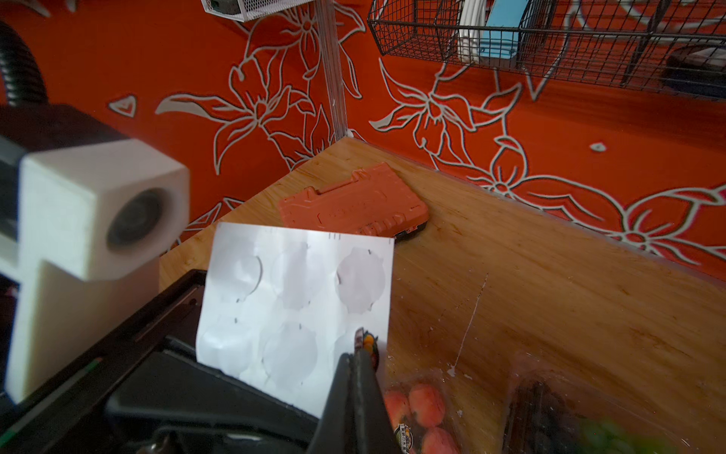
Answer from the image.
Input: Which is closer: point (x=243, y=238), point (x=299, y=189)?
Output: Point (x=243, y=238).
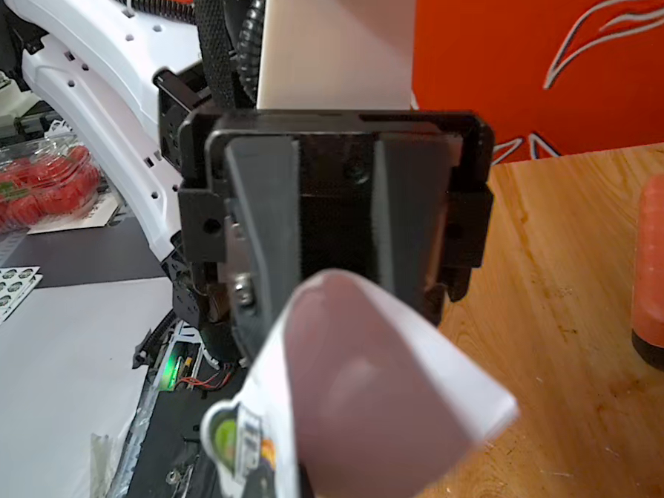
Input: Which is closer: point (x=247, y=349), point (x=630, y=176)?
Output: Point (x=247, y=349).
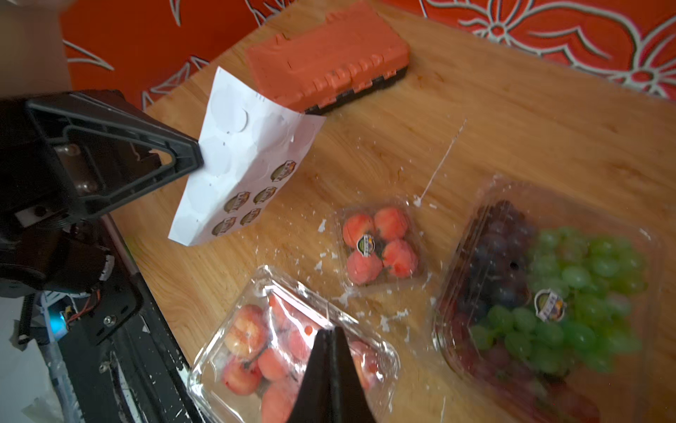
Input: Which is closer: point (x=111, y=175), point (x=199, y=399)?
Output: Point (x=111, y=175).
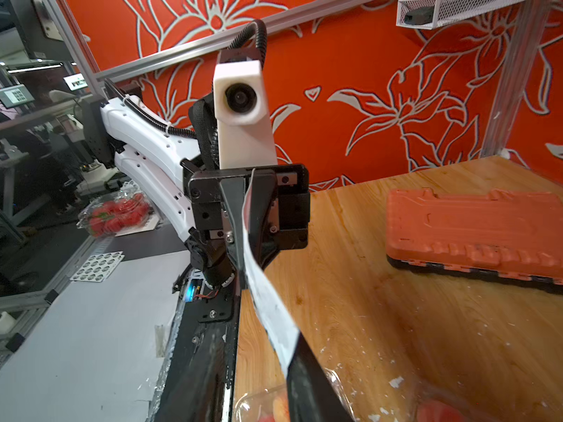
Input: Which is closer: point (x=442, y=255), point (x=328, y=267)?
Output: Point (x=442, y=255).
